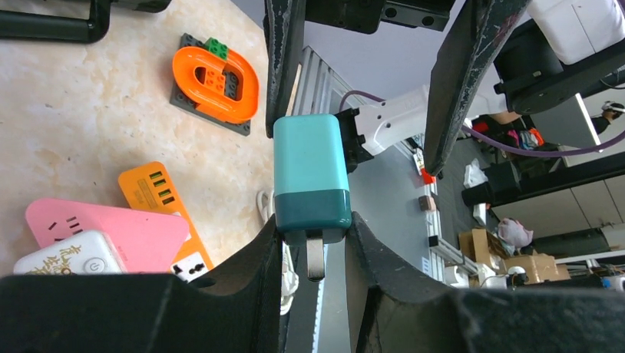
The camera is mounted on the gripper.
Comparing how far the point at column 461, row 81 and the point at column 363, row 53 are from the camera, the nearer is the point at column 461, row 81.
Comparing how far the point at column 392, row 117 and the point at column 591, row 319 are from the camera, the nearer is the point at column 591, row 319.
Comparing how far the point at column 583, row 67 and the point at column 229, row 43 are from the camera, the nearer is the point at column 583, row 67.
